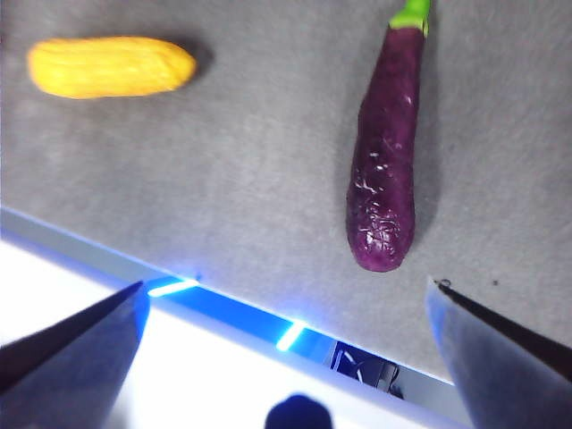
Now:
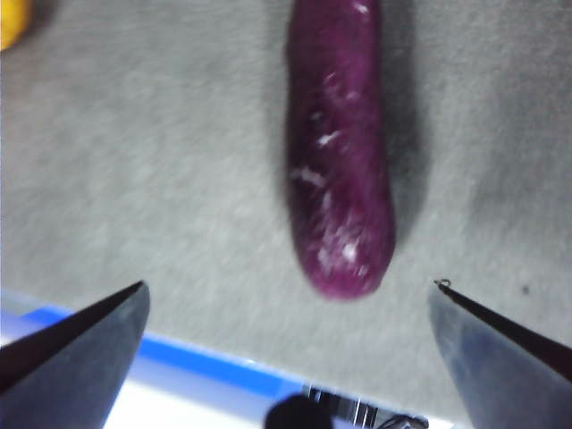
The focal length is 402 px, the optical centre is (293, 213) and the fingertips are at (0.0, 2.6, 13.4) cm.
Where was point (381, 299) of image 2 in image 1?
[398, 281]
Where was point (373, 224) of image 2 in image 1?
[402, 221]
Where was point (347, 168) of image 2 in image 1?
[390, 186]
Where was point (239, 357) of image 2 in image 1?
[290, 316]
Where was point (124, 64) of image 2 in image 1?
[247, 109]
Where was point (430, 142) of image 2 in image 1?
[441, 181]
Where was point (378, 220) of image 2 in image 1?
[405, 219]
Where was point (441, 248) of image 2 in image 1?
[442, 250]
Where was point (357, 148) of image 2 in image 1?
[397, 176]
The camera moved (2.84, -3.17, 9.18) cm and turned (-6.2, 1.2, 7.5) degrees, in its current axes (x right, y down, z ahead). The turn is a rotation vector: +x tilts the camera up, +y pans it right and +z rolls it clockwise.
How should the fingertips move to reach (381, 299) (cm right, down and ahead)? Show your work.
In image 1: (398, 281)
Lens distortion: small
Without the rotation = (398, 281) rotated by (6.2, -1.2, -7.5) degrees = (393, 223)
Shift in y = 223 - 299 = -76 px
Pixels from centre = 223 - 213 = 10 px
Depth = (focal length * move down - pixels from centre * move ahead) / shift = (402 * (-3.17) - 10 * 9.18) / (-76) = (-1274.34 - 91.8) / (-76) = -1366.14 / (-76) = 18.0 cm
Right of the camera = (x - centre x) * depth / focal length = (381 - 293) * 18.0 / 402 = 3.9 cm
Down from the camera = (y - centre y) * depth / focal length = (299 - 213) * 18.0 / 402 = 3.9 cm
Offset = (right, down, depth) - fingertips = (3.9, 3.9, 18.0) - (0.0, 2.6, 13.4) = (3.9, 1.3, 4.6) cm
Between the fingers? no
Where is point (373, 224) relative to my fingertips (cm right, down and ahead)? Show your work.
In image 1: (402, 221)
Lens distortion: small
Without the rotation = (402, 221) rotated by (6.2, -1.2, -7.5) degrees = (391, 164)
Shift in y = 164 - 224 = -60 px
Pixels from centre = 164 - 213 = -49 px
Depth = (focal length * move down - pixels from centre * move ahead) / shift = (402 * (-3.17) - (-49) * 9.18) / (-60) = (-1274.34 - (-449.82)) / (-60) = -824.52 / (-60) = 13.7 cm
Right of the camera = (x - centre x) * depth / focal length = (373 - 293) * 13.7 / 402 = 2.7 cm
Down from the camera = (y - centre y) * depth / focal length = (224 - 213) * 13.7 / 402 = 0.4 cm
Offset = (right, down, depth) - fingertips = (2.7, 0.4, 13.7) - (0.0, 2.6, 13.4) = (2.7, -2.2, 0.3) cm
Between the fingers? no
